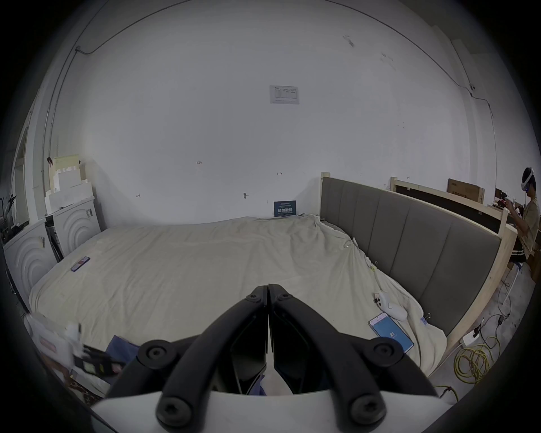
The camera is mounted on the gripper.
Question: Distance between the surface at (x=293, y=300) and the surface at (x=352, y=90) please
(in cm) A rough figure will do.
Answer: approximately 167 centimeters

Question: Can you measure the surface at (x=387, y=227) to the surface at (x=234, y=319)? (in cm) A rough figure will do.
Answer: approximately 62 centimeters

Question: Depth estimate for the surface at (x=352, y=90), please. (in cm) A rough figure will do.
Answer: approximately 102 centimeters

Question: What's the distance from my viewpoint to the surface at (x=219, y=179)? (in cm) A rough figure will do.
Answer: approximately 117 centimeters

Question: Find the difference in distance from the camera, the surface at (x=355, y=105) versus the surface at (x=387, y=227). (in cm) A rough figure will do.
Answer: approximately 58 centimeters

Question: Is it the case that the surface at (x=234, y=319) lies farther from the camera than the surface at (x=371, y=112)?
Answer: no

